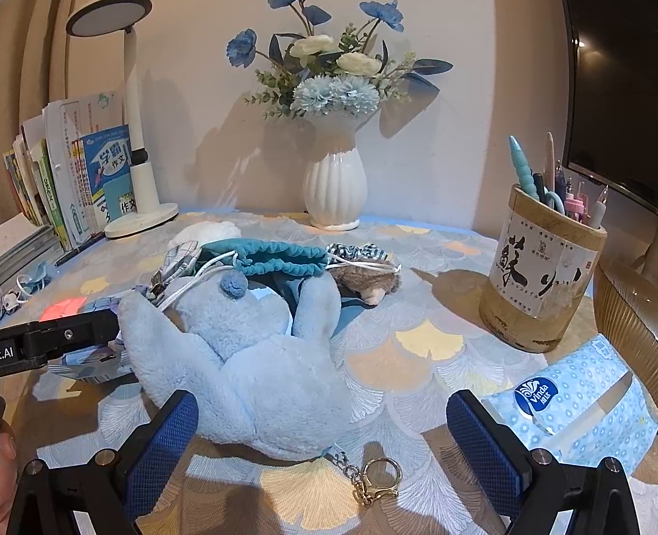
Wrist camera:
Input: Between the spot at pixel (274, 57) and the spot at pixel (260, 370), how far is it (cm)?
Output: 44 centimeters
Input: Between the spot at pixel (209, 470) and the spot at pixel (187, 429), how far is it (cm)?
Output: 7 centimeters
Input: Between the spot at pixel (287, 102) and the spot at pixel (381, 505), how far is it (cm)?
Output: 46 centimeters
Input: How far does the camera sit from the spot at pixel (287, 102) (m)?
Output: 0.38 meters
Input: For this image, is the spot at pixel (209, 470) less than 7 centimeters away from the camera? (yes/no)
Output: no
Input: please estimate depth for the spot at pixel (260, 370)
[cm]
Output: 13 centimeters
